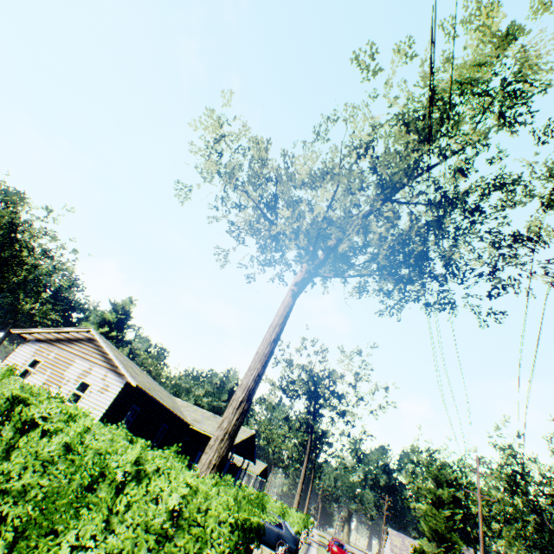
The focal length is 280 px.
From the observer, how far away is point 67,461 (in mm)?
4992

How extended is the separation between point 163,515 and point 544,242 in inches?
748

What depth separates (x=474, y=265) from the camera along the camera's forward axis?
1227cm

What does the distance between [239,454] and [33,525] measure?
29786 millimetres

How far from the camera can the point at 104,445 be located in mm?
5145

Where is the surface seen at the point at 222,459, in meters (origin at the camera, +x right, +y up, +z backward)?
(-1.41, -4.76, -7.24)

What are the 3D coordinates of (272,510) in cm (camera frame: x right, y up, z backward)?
(-55, -2686, -3189)

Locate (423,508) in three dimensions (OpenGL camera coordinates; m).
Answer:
(21.12, -33.33, -39.88)

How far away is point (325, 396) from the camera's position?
42844mm

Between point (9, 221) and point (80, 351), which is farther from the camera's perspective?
point (9, 221)

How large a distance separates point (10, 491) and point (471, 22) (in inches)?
555

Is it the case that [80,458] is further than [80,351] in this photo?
No

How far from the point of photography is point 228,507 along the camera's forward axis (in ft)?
14.5

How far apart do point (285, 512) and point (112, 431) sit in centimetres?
3610

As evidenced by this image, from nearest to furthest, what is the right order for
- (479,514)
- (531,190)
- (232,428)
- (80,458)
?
(80,458), (232,428), (531,190), (479,514)

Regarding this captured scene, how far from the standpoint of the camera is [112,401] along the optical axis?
17.6m

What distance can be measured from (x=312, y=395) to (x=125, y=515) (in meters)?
35.4

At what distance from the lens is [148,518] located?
13.9 ft

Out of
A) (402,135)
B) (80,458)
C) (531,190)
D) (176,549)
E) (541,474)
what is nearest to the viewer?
(176,549)

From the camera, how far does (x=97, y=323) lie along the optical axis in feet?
192

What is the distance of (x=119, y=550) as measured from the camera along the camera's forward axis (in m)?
3.93

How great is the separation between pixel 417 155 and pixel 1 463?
12485 mm

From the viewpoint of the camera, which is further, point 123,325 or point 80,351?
point 123,325
